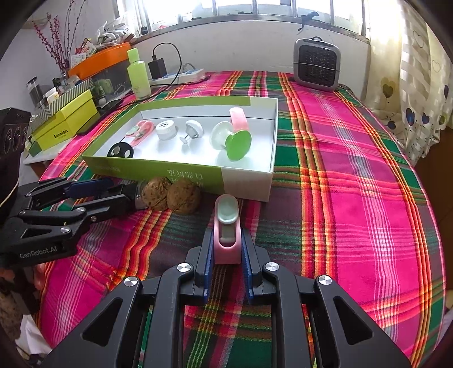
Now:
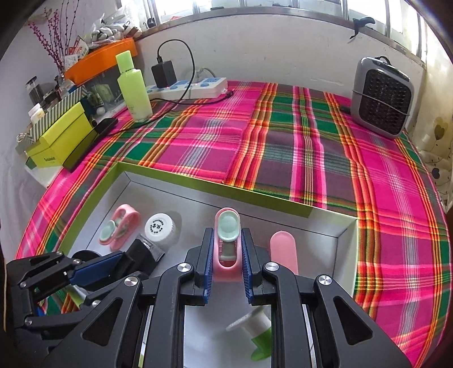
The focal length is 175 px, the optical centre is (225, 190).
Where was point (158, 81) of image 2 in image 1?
[153, 74]
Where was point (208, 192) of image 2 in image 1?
[196, 105]
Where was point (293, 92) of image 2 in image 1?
[253, 74]
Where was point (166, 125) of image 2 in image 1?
[164, 96]
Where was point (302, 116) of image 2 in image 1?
[256, 83]
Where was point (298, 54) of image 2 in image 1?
[259, 48]
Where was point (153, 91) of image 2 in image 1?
[149, 81]
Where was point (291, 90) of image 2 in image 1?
[252, 73]
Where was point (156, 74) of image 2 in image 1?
[151, 68]
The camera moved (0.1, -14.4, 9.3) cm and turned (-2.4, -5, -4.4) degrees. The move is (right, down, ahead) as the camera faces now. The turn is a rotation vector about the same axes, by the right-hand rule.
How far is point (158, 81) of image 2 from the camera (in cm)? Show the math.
Match in image 1: (153, 74)
Lens distortion: too large to triangulate
Depth ≈ 34.6 cm
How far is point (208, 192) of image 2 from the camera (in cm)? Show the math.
Match in image 1: (196, 105)
Lens distortion: too large to triangulate
Depth ≈ 14.5 cm
